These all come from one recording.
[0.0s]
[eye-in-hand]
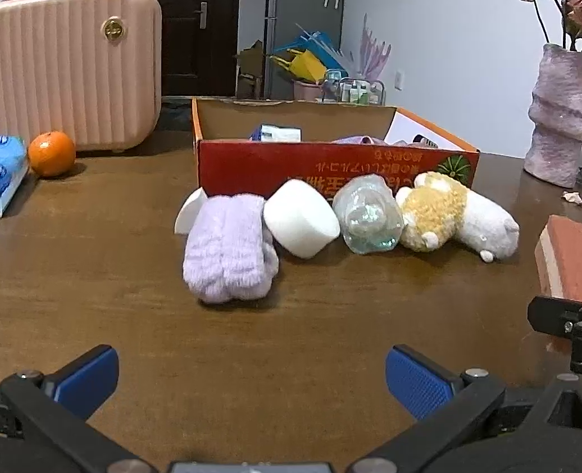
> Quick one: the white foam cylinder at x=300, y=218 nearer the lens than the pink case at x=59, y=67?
yes
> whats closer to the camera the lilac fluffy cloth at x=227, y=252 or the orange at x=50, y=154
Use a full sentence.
In this photo, of the lilac fluffy cloth at x=227, y=252 and the orange at x=50, y=154, the one closer to the camera is the lilac fluffy cloth.
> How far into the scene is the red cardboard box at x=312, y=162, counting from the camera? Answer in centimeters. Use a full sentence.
As far as I can tell, the red cardboard box at x=312, y=162 is 42.0 cm from the camera.
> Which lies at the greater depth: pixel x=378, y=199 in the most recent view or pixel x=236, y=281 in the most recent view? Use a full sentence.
Of pixel x=378, y=199 in the most recent view and pixel x=236, y=281 in the most recent view, the one sitting further away is pixel x=378, y=199 in the most recent view.
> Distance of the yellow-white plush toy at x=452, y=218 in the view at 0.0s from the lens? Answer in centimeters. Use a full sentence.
From the lens, the yellow-white plush toy at x=452, y=218 in the view at 0.0s is about 36.2 cm away.
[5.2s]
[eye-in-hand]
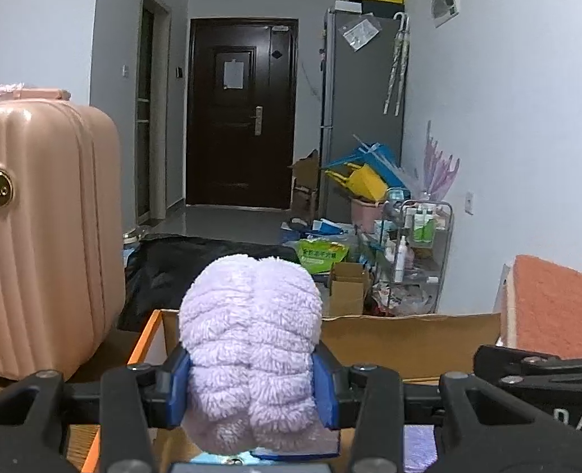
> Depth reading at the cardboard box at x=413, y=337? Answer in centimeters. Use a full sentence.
From the viewpoint of this photo, the cardboard box at x=413, y=337 is 35.6 cm away.
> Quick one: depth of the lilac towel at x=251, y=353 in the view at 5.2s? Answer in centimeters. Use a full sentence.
The distance between the camera and the lilac towel at x=251, y=353 in the view at 5.2s comes out to 12.7 cm.
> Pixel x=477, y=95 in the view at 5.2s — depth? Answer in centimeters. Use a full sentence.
The distance between the camera and pixel x=477, y=95 in the view at 5.2s comes out to 156.9 cm.
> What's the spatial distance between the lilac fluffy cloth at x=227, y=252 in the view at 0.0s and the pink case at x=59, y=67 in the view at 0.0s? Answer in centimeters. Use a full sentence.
The distance separating the lilac fluffy cloth at x=227, y=252 in the view at 0.0s and the pink case at x=59, y=67 in the view at 0.0s is roughly 39.7 cm.
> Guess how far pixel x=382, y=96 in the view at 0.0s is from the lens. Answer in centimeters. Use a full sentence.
Pixel x=382, y=96 in the view at 0.0s appears at a camera distance of 208.8 cm.
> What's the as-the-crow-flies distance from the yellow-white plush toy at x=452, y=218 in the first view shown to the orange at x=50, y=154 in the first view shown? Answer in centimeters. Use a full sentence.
The vector from the yellow-white plush toy at x=452, y=218 in the first view shown to the orange at x=50, y=154 in the first view shown has a length of 45.4 cm.
